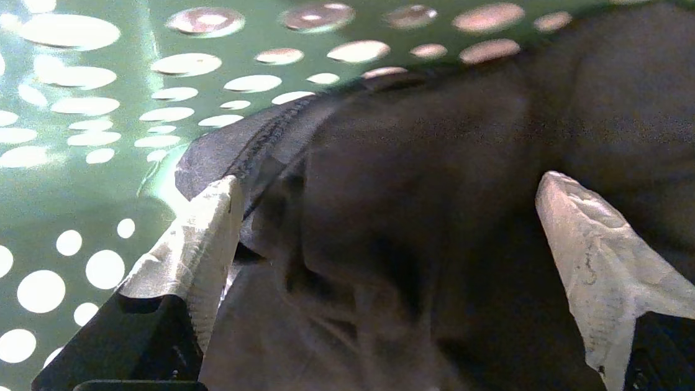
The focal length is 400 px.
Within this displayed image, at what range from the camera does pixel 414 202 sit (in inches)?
5.02

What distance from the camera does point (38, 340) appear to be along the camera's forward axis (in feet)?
0.58

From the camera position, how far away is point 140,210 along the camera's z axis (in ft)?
0.71

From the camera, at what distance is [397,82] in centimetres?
12.9

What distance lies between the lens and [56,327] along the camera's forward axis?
18.4cm

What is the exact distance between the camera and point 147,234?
8.67 inches

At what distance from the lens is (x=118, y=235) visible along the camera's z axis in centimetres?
21.0

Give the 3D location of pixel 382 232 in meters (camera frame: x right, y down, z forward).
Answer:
(0.011, 0.012, 0.129)

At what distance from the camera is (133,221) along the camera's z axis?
215mm

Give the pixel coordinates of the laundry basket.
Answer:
(51, 184)

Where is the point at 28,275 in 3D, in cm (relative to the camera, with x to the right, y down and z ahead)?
(-14.0, 3.5, 17.7)

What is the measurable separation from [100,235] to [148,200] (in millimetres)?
29
